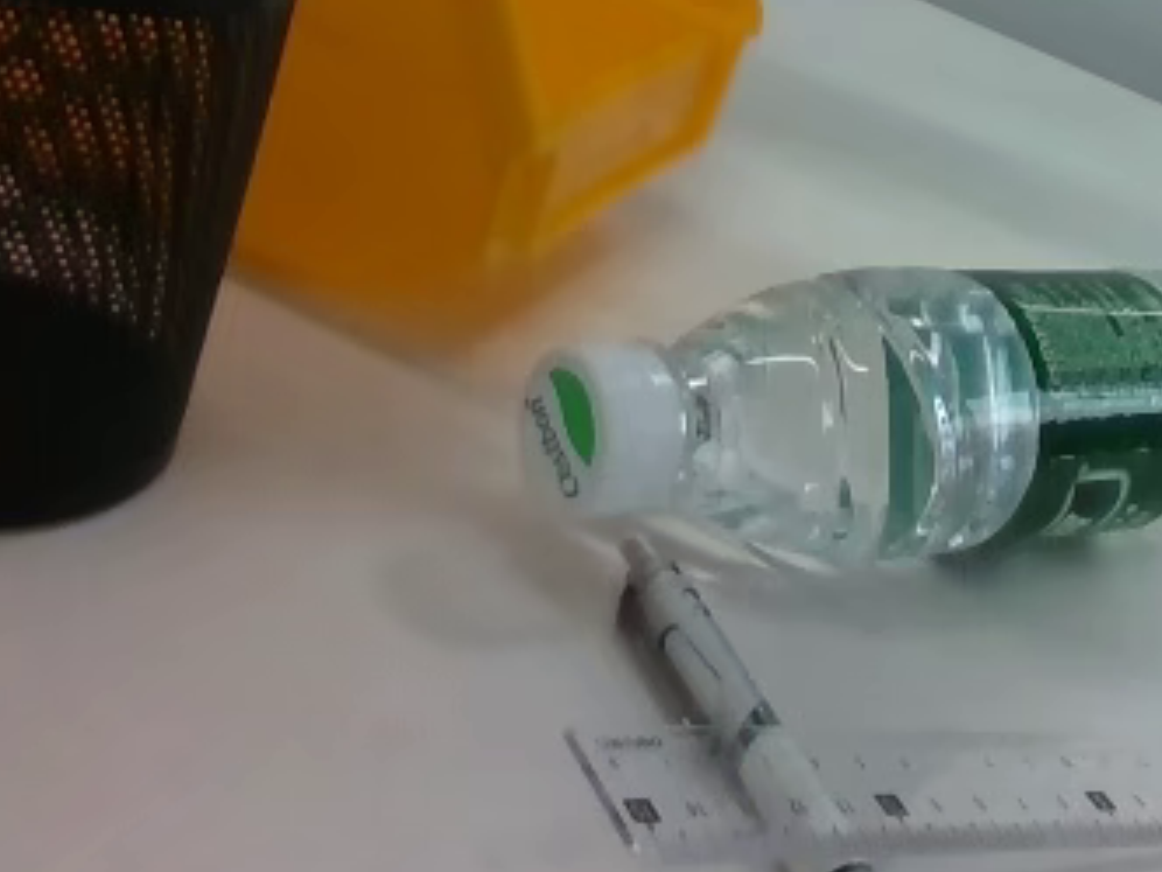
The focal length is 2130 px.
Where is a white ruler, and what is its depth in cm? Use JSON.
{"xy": [911, 789], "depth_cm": 36.6}
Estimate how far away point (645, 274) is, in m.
0.54
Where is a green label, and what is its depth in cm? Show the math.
Position in the image: (1114, 348)
Edge pixels: (1087, 274), (1100, 529)
Span in the image = √((1100 - 1087)² + (529 - 274)²) = 255 px
Real span ≈ 5.7 cm
Depth = focal length × real span / span in the image = 2130 × 5.7 / 255 = 47.6 cm
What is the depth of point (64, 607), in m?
0.35
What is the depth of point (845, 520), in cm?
41.8
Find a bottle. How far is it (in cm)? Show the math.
Position in the image: (866, 418)
Edge pixels: (878, 271), (912, 556)
Span in the image = √((912 - 878)² + (556 - 271)²) = 287 px
Real span ≈ 5.9 cm
Depth = focal length × real span / span in the image = 2130 × 5.9 / 287 = 43.8 cm
